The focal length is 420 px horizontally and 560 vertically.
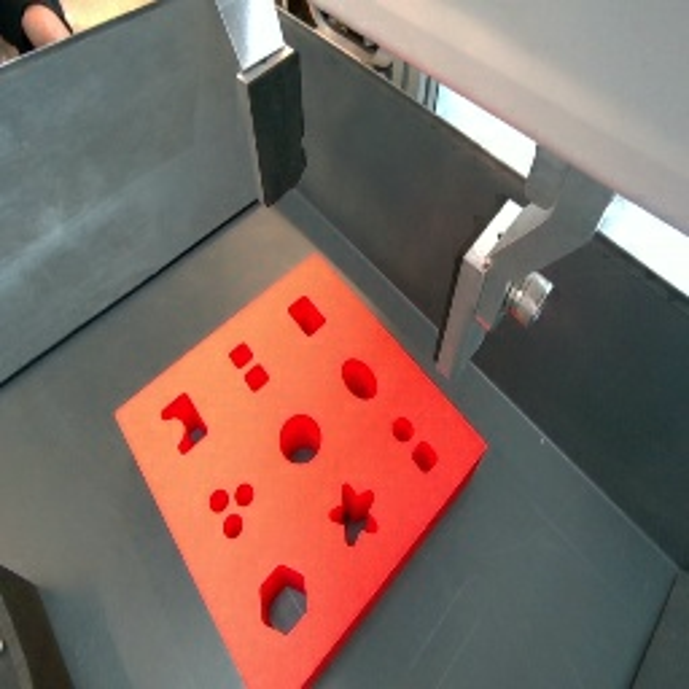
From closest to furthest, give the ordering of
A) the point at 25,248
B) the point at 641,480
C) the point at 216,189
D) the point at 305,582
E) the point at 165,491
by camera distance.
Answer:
the point at 305,582 < the point at 165,491 < the point at 641,480 < the point at 25,248 < the point at 216,189

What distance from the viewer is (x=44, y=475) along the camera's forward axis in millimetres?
384

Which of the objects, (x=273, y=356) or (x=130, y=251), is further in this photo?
(x=130, y=251)

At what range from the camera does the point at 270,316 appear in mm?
404

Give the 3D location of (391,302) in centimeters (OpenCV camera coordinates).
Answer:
(6.3, -3.6, 48.1)

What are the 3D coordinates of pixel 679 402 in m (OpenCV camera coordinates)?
(0.253, 0.032, 0.306)

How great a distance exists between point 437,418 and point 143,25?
0.470 m

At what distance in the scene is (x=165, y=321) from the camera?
0.464m

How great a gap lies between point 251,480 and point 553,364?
27.3 cm

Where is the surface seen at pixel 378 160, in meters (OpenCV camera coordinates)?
(0.043, -0.145, 0.440)

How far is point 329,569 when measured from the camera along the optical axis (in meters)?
0.305

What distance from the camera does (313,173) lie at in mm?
531

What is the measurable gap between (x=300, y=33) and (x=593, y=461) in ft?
1.451

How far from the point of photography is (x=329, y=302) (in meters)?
0.413

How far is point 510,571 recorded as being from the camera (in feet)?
1.152

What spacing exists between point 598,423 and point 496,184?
17.9 cm

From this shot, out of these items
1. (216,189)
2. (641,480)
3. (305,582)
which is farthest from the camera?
(216,189)

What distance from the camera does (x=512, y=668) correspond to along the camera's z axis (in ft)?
1.048

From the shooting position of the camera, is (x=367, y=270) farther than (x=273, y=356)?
Yes

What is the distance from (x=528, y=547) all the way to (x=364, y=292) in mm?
256

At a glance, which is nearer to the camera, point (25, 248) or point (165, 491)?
point (165, 491)

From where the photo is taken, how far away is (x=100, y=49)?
1.534ft

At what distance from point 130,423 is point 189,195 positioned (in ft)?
0.807
